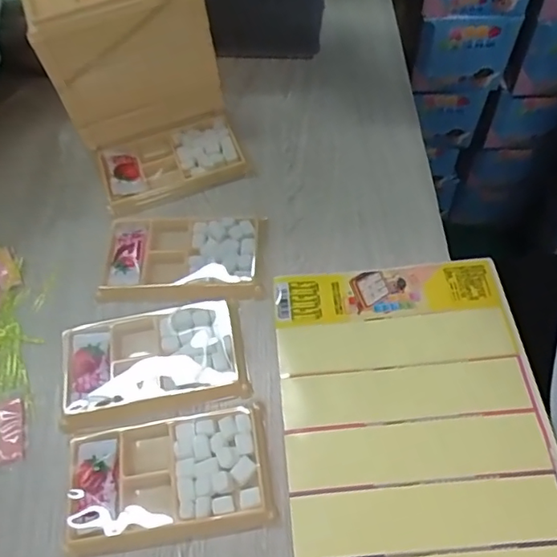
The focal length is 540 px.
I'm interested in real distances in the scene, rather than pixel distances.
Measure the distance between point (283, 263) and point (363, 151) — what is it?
0.481ft

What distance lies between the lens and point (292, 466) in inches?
14.00

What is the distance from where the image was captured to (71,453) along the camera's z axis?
0.373m

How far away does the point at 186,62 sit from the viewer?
50.4cm

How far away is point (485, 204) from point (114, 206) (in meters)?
0.894

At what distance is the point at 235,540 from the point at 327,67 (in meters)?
0.463

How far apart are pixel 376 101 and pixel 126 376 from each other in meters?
0.351

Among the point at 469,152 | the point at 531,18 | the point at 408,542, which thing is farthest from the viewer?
the point at 469,152

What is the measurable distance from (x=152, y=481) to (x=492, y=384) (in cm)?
24.1

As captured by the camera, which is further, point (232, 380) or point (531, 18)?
point (531, 18)

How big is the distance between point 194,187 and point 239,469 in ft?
0.834

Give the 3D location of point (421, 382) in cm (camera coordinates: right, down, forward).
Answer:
(10.1, 7.3, 38.1)

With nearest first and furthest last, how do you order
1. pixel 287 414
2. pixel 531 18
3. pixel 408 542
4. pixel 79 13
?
pixel 408 542, pixel 287 414, pixel 79 13, pixel 531 18

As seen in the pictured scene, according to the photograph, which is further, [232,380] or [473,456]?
[232,380]

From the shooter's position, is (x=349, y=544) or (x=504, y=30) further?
(x=504, y=30)

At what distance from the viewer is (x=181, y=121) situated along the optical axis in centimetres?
54.2

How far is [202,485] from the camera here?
0.351 metres

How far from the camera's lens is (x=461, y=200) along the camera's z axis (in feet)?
3.784

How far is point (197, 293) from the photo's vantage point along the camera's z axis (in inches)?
16.92

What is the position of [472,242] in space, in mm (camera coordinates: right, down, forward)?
(425, -78, 1186)

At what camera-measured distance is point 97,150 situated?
0.532m

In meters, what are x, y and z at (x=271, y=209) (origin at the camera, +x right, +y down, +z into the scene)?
(-0.006, -0.060, 0.473)

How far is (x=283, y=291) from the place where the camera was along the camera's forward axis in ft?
1.392
